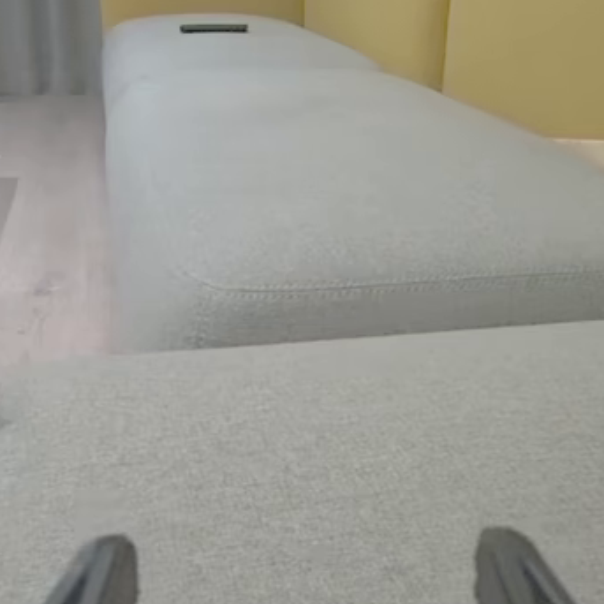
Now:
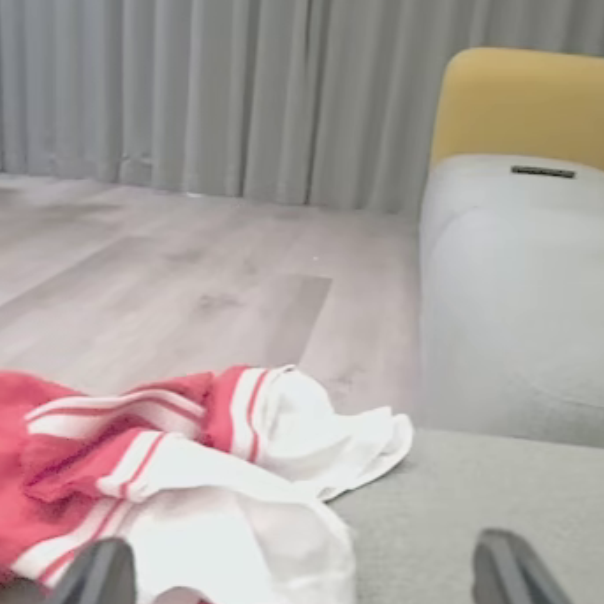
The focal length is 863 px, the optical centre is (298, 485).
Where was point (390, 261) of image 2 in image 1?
[81, 148]
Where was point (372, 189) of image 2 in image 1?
[51, 68]
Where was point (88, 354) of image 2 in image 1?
out of view
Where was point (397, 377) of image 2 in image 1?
[101, 278]
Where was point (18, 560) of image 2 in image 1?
out of view
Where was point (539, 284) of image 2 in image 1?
[199, 157]
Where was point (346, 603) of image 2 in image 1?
out of view
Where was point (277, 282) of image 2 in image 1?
out of view
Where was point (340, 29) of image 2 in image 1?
out of view
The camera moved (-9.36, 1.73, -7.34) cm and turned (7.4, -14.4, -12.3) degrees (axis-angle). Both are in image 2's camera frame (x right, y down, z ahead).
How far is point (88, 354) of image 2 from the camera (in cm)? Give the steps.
In image 1: out of view, so can't triangulate
Depth ~ 177.7 cm
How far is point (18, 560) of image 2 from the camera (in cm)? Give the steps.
In image 1: out of view, so can't triangulate
Depth ~ 32.2 cm
